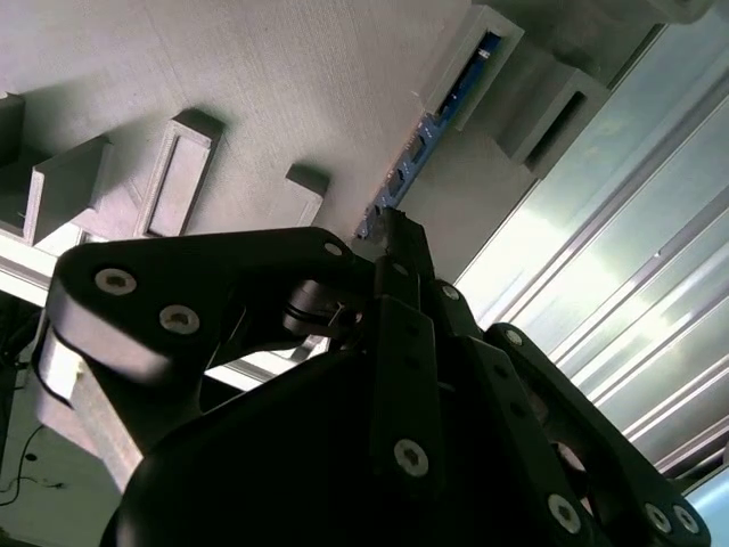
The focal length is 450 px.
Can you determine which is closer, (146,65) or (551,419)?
(551,419)

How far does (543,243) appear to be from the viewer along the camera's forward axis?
206 mm

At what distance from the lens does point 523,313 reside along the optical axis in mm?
228

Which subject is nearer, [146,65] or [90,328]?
[90,328]

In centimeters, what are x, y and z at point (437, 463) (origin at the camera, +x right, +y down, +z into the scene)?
(1.1, 2.9, 6.8)

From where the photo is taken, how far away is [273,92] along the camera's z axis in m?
0.171

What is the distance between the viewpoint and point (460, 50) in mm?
141

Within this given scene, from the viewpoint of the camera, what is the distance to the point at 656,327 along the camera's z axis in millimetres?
229

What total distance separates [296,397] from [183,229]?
0.145m

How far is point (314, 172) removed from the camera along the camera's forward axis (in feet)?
0.613

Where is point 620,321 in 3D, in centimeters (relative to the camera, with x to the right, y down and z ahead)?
(13.1, 2.7, 22.8)

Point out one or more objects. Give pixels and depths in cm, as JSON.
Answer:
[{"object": "ram", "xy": [412, 154], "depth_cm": 16.5}]

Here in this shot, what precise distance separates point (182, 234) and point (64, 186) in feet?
0.160

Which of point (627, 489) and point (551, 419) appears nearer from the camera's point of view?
point (627, 489)

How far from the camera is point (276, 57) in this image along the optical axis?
164 mm

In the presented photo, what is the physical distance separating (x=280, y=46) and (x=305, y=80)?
1.4cm

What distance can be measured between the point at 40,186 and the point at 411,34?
139 mm

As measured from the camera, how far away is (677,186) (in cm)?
19.0
